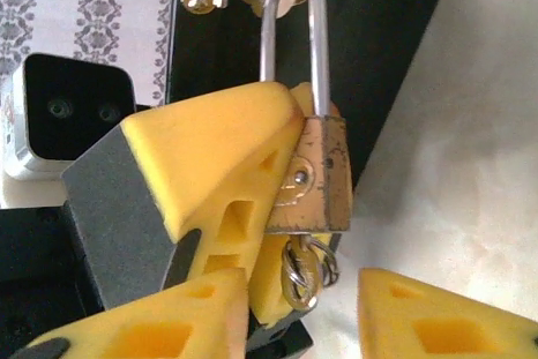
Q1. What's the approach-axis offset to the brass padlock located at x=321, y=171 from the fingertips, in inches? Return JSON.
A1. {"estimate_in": 0.6}

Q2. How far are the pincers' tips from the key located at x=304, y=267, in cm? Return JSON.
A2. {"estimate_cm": 2.1}

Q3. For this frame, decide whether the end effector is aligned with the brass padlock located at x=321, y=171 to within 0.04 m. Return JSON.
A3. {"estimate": true}

